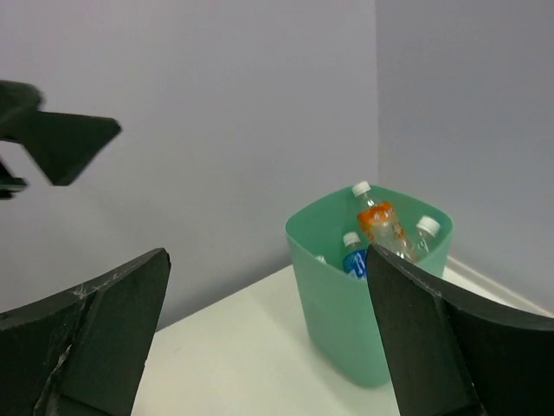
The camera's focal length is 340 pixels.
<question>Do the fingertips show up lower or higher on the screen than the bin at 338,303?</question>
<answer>higher</answer>
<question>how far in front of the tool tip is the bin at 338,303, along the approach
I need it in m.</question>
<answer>~0.110 metres</answer>
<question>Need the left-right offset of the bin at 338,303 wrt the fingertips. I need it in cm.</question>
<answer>8.2 centimetres right</answer>
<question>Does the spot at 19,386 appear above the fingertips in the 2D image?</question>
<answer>no</answer>
